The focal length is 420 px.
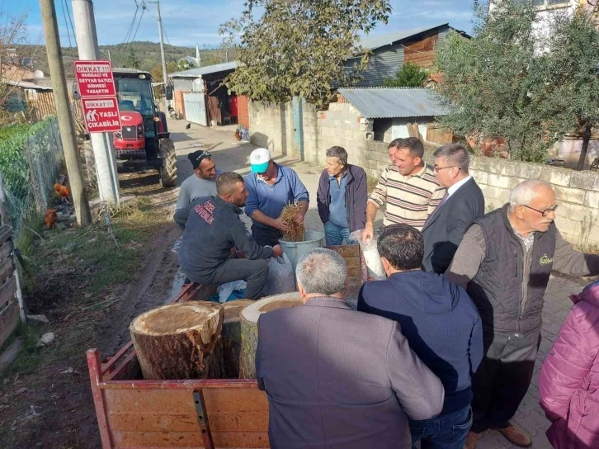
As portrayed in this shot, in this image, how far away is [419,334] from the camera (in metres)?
1.89

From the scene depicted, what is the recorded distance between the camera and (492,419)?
2.92 m

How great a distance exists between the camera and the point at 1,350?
13.9 ft

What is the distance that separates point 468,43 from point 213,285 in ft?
24.2

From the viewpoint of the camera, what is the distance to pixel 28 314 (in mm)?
4891

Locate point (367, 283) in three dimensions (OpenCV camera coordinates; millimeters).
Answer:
(327, 284, 2023)

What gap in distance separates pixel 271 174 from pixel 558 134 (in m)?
5.41

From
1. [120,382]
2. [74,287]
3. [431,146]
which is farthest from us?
[431,146]

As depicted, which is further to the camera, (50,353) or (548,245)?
(50,353)

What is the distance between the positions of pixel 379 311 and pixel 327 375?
449 millimetres

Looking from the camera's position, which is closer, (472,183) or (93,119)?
(472,183)

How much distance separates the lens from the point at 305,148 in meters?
14.9

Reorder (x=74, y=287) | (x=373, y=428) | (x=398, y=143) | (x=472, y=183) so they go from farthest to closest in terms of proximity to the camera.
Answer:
(x=74, y=287) → (x=398, y=143) → (x=472, y=183) → (x=373, y=428)

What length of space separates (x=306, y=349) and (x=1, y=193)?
478 cm

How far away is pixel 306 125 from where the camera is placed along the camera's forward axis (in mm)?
14594

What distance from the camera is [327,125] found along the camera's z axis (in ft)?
43.3

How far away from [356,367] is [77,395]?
10.3 feet

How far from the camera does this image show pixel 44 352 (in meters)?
4.29

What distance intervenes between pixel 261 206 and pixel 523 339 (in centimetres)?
284

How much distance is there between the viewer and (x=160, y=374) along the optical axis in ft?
8.44

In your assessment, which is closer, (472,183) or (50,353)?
(472,183)

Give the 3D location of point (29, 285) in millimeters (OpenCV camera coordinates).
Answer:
(-3561, 810, 5543)

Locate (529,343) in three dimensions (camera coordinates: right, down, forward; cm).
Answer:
(145, 75, 266)
